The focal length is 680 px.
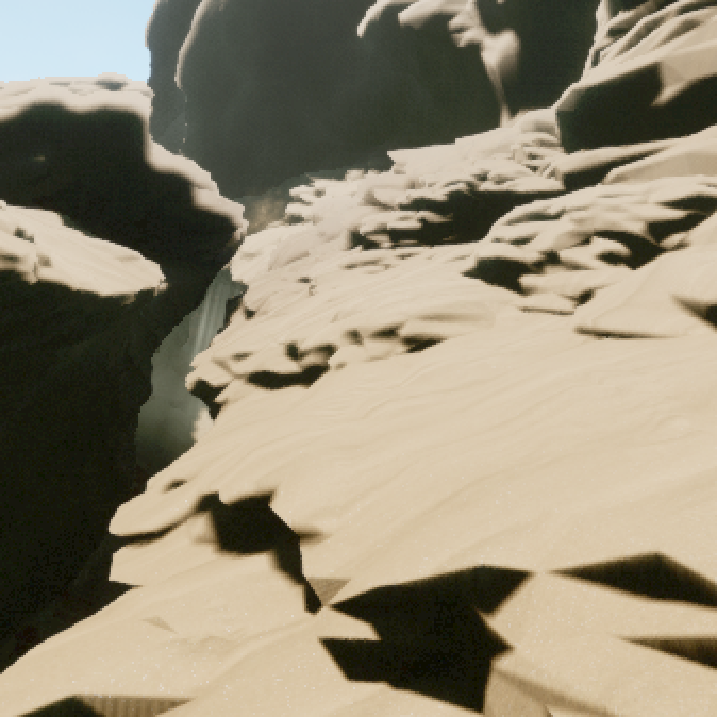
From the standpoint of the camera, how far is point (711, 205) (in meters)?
11.8

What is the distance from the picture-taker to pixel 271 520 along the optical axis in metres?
7.34

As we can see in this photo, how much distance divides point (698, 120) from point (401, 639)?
46.0 feet

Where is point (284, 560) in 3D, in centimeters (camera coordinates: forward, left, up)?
(637, 69, -170)

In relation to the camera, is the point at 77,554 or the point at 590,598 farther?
the point at 77,554

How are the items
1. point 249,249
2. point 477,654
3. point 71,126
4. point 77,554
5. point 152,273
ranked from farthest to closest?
1. point 249,249
2. point 71,126
3. point 77,554
4. point 152,273
5. point 477,654

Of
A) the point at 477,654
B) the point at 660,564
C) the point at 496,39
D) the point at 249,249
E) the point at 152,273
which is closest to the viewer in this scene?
the point at 660,564

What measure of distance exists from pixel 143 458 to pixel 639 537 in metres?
30.1

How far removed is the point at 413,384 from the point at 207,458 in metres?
2.96

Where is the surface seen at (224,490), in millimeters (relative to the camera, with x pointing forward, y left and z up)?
(7449, 1443, -1321)

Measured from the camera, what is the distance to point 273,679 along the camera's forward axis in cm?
463

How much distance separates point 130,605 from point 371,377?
5.57 meters

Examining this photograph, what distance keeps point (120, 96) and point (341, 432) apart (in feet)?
57.4

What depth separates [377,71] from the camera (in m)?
46.4

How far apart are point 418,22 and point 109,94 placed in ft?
84.9

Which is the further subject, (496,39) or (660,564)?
(496,39)

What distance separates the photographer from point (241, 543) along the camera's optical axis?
7.11m

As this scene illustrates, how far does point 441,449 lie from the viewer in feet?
21.1

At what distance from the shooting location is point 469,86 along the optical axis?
38670 millimetres

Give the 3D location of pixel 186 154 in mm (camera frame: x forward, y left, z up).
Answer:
(74826, 20127, 23844)

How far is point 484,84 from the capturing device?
36.3 m

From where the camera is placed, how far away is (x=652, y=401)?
632 cm

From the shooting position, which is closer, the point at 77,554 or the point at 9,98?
the point at 77,554
